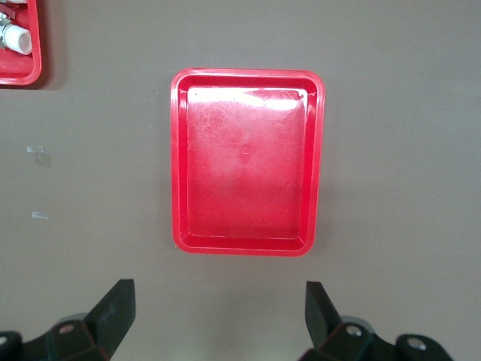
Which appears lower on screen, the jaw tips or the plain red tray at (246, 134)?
the jaw tips
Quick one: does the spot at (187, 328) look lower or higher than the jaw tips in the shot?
lower
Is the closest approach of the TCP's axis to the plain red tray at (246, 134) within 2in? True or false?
false
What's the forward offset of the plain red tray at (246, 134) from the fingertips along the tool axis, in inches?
15.1in
